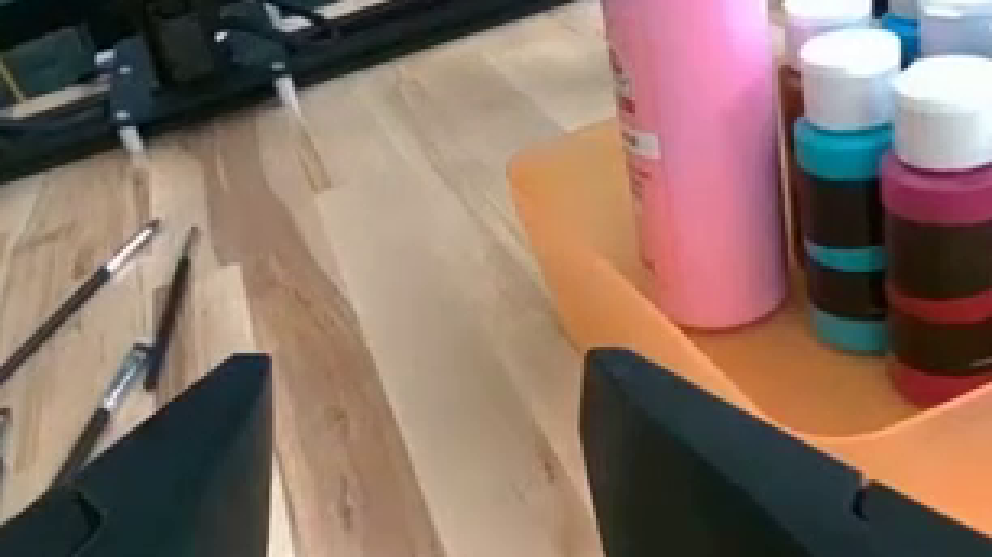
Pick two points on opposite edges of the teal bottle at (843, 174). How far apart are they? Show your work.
Physical size ≈ 10.2 cm
Edge pixels: (835, 346), (850, 29)
Size in the image = √((850 - 835)² + (346 - 29)²) = 317 px
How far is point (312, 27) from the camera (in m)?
0.767
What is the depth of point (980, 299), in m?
0.281
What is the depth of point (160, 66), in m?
0.703
